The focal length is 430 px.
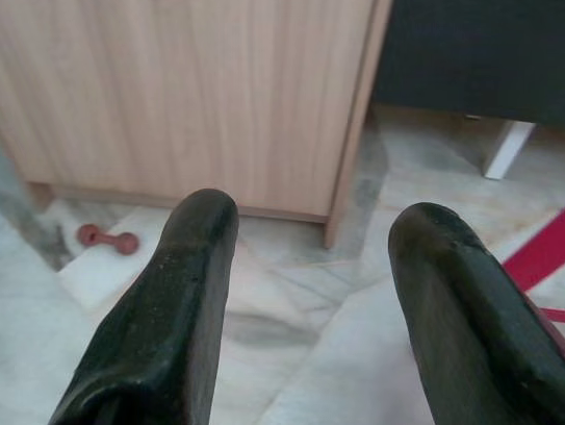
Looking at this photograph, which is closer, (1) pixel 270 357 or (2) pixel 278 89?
(2) pixel 278 89

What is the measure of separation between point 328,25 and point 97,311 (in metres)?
0.55

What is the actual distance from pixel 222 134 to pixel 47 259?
39.6 cm

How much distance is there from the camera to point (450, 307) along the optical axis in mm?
73

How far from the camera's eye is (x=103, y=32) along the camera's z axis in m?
0.51

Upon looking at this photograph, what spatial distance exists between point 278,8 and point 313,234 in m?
0.44

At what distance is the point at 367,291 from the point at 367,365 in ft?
0.43

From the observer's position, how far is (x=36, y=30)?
520 millimetres

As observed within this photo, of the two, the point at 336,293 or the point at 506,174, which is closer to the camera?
the point at 336,293

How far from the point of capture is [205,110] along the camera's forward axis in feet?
1.93

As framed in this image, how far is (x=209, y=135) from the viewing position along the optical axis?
2.035 ft

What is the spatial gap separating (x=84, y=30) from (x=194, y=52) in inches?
5.34

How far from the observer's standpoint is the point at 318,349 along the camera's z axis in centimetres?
66.4

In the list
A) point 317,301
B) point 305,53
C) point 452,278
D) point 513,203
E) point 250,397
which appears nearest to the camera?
point 452,278

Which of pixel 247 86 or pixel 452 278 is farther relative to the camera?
pixel 247 86

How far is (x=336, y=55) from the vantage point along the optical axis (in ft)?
1.67

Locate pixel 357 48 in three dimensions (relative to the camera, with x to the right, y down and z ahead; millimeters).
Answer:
(89, -195, 498)

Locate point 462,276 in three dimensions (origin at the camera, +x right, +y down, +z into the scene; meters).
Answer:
(0.031, 0.011, 0.072)

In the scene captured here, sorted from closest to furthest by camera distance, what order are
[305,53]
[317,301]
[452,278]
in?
[452,278]
[305,53]
[317,301]

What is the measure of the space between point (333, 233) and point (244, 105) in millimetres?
298

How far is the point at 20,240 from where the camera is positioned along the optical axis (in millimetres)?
763

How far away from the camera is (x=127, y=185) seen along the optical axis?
28.29 inches

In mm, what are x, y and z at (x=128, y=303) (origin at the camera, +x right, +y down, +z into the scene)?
(-23, 13, 62)
